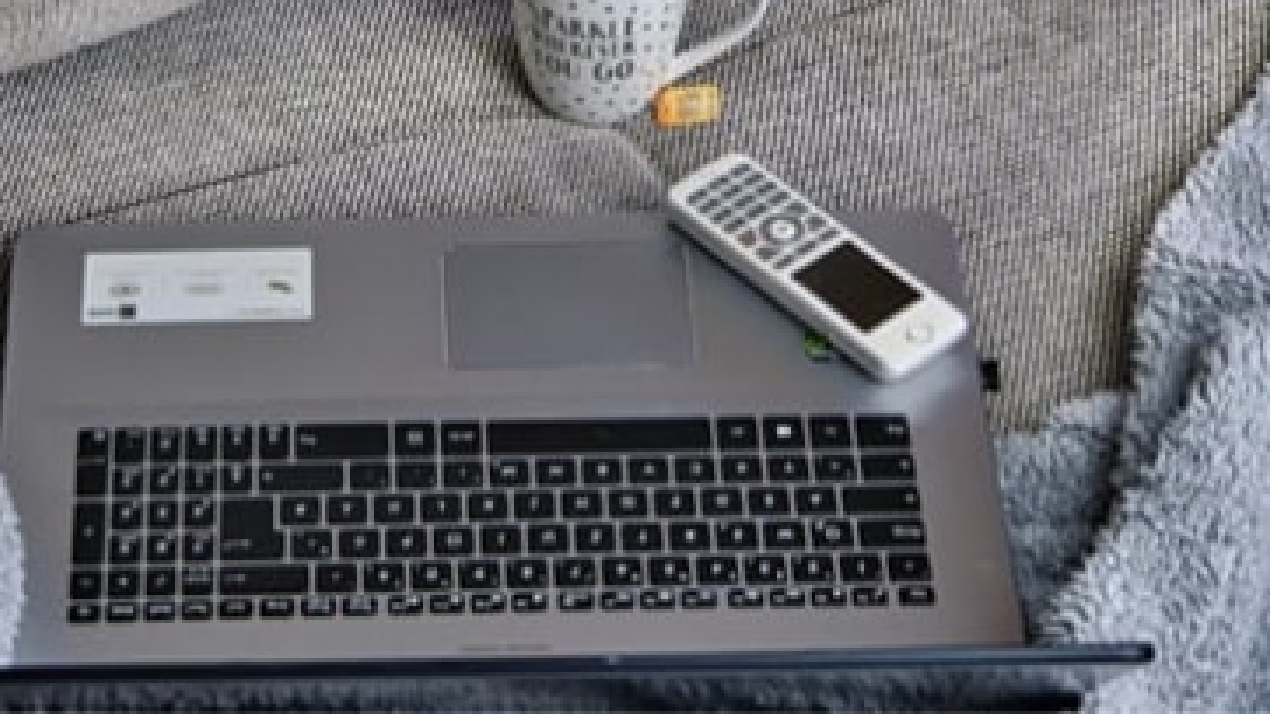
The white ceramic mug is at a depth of 151 cm.
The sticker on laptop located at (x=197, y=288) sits 148 cm from the camera.
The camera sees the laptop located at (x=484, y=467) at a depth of 142 cm.
